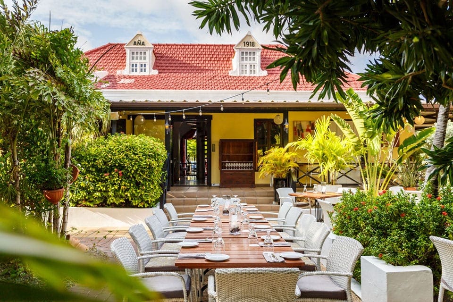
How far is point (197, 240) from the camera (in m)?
4.684
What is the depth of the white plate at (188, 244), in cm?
443.0
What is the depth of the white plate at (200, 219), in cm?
619.5
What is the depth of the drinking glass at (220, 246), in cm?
422.7
